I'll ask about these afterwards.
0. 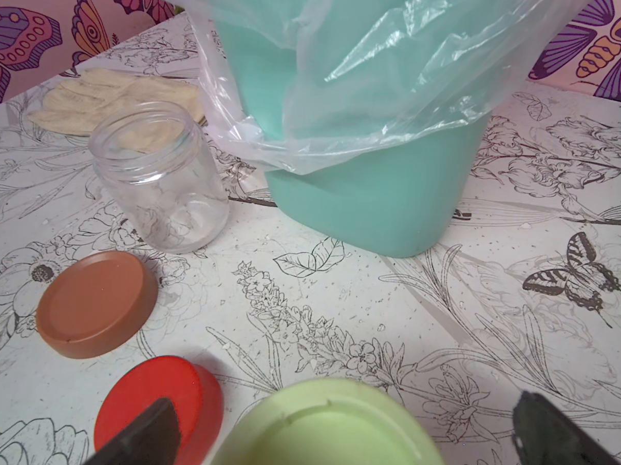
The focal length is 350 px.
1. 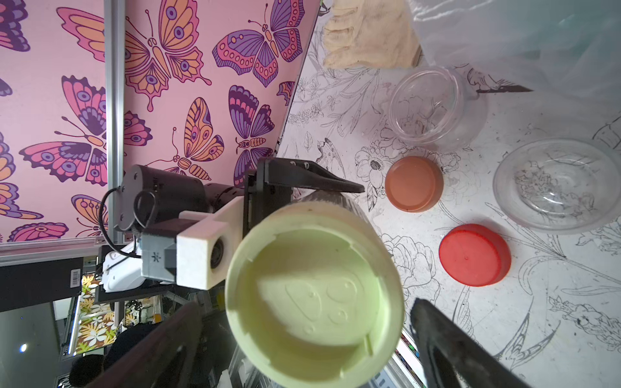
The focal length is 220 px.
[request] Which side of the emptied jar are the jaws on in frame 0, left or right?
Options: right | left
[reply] right
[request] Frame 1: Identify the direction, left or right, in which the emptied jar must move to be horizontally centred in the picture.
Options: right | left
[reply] left
